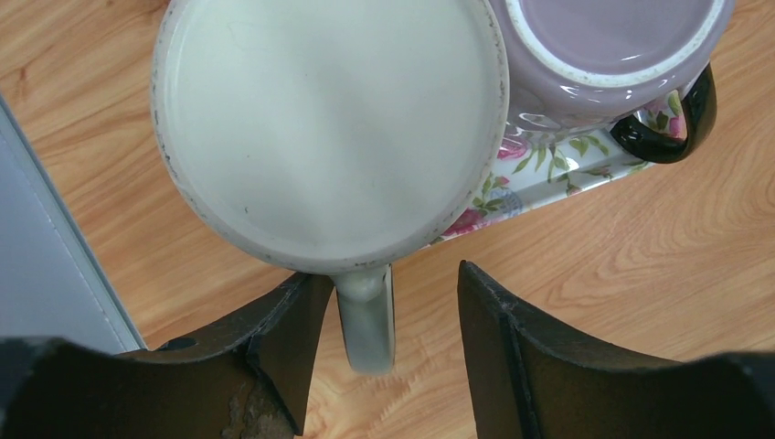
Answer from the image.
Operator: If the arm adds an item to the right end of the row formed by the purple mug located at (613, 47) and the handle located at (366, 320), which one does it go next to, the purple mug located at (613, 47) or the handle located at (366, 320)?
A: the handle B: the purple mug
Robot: B
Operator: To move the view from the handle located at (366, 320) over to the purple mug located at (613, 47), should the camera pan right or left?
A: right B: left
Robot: A
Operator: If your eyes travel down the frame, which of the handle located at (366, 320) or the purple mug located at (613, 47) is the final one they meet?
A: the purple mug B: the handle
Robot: B
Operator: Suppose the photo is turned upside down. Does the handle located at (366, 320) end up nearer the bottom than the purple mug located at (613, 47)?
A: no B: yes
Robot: A
